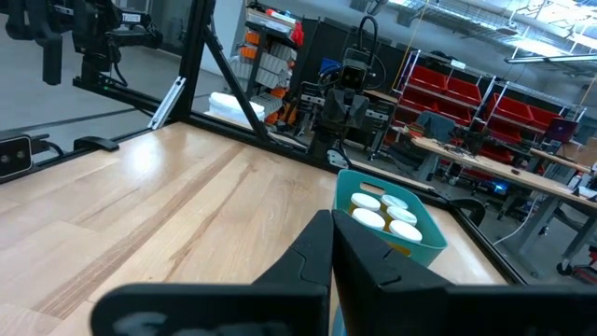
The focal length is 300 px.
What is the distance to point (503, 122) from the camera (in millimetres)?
3829

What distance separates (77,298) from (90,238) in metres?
0.080

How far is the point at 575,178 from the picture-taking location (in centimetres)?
271.5

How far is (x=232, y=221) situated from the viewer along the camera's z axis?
423 mm

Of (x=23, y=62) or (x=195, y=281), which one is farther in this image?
(x=23, y=62)

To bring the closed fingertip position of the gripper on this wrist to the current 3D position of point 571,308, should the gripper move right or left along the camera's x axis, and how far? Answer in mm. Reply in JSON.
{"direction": "right", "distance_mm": 21}

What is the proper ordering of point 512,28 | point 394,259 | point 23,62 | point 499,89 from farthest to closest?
1. point 512,28
2. point 499,89
3. point 23,62
4. point 394,259

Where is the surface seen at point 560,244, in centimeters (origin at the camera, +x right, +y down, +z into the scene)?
(304.3, 87.4, 349.0)

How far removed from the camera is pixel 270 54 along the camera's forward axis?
2.571 m

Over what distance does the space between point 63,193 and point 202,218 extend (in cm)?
16.6

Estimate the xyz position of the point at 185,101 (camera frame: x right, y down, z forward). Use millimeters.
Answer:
(-283, -168, 740)

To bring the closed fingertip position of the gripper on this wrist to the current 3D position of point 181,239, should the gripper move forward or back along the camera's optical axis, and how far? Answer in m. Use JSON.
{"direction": "forward", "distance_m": 0.245}

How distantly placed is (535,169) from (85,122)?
185.66 inches

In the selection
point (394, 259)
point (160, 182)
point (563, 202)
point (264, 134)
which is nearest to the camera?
point (394, 259)

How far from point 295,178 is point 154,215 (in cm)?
32.1

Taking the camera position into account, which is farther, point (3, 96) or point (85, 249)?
point (3, 96)

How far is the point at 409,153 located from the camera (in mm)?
3063

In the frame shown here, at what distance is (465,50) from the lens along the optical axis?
454.7 cm

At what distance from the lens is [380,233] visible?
358mm

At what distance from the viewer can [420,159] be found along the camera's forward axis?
302.8 cm

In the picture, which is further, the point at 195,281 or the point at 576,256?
the point at 576,256

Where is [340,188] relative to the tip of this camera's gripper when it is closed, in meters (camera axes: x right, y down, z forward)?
(0.063, 0.015, 0.431)

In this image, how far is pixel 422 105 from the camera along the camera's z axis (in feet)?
12.548

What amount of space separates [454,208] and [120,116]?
3220 millimetres

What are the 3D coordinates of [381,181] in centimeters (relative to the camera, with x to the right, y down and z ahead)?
(14.9, 2.2, 54.8)

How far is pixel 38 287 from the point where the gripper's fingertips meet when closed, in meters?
0.275

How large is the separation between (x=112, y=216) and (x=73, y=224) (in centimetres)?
3.9
